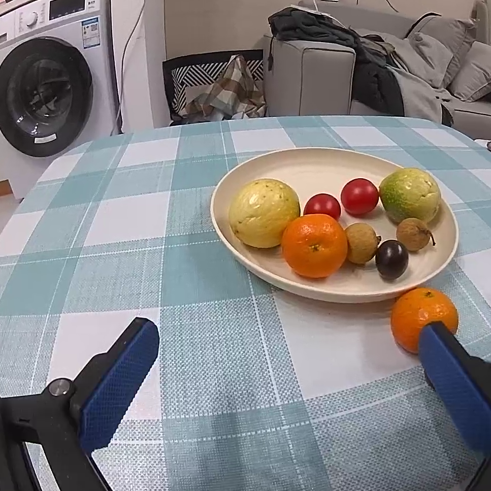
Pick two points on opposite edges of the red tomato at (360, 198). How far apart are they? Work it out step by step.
Physical size: about 3.1 cm
Opposite edges: (351, 180), (367, 212)
Size in the image = sqrt((367 - 351)^2 + (212 - 180)^2) = 36 px
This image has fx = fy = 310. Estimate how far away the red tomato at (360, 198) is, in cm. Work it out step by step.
Distance = focal length * physical size / size in the image = 310 * 3.1 / 36 = 26.7 cm
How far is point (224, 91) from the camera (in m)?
1.705
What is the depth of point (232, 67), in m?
1.637
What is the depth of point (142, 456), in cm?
10.8
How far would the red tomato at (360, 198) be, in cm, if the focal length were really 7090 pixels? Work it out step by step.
Distance = focal length * physical size / size in the image = 7090 * 3.1 / 36 = 610.5 cm
